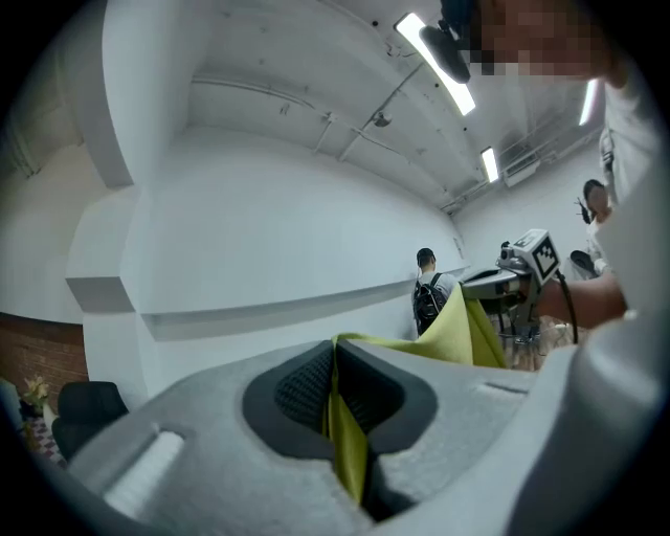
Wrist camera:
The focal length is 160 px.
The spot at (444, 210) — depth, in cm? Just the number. 353.4
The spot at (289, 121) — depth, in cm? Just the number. 122.0
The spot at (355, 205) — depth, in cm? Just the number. 157.5
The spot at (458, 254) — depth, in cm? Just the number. 302.1
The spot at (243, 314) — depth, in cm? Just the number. 88.2
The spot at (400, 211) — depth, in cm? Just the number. 208.7
